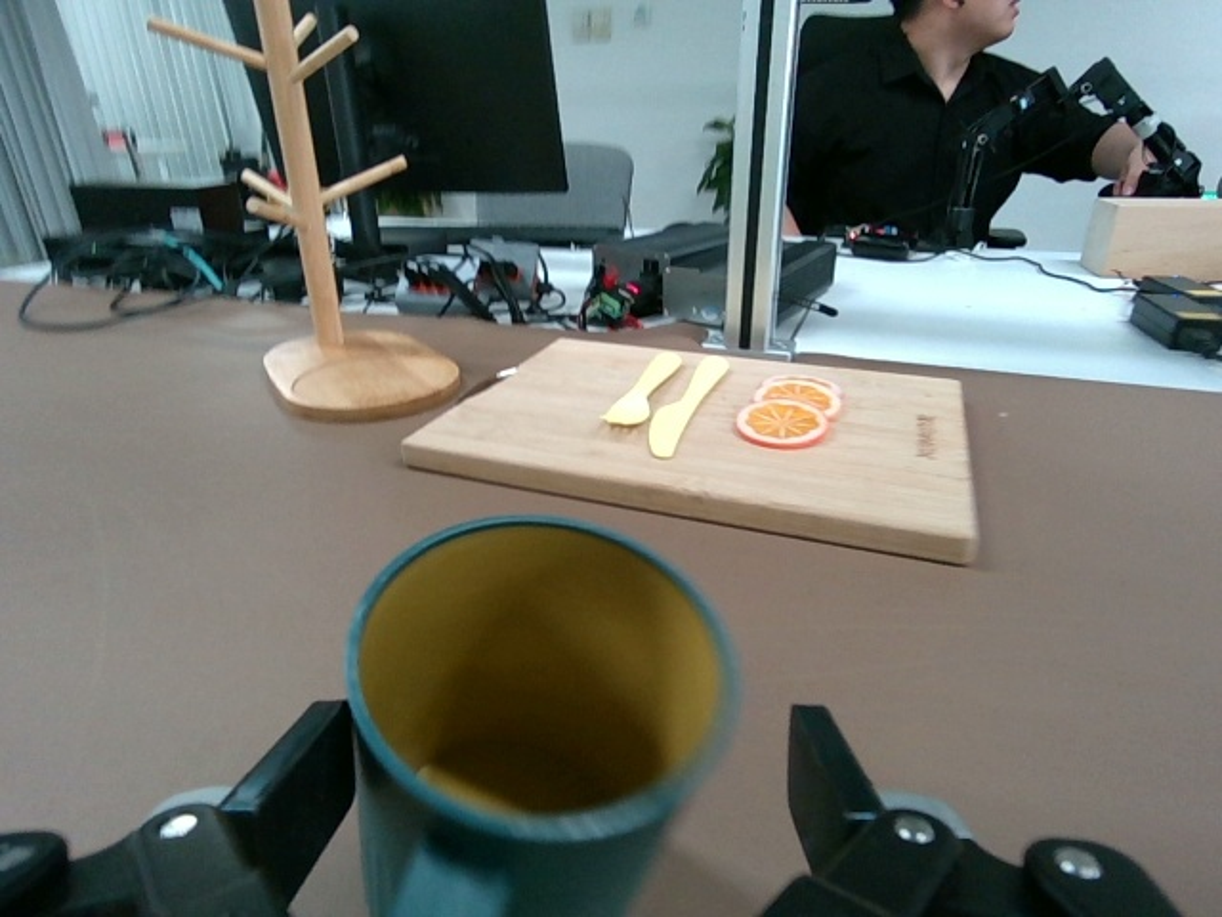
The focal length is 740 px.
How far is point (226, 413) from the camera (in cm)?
55.6
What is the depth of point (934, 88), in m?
1.317
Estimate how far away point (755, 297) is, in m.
0.630
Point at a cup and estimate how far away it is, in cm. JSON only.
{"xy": [545, 652], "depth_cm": 20.5}
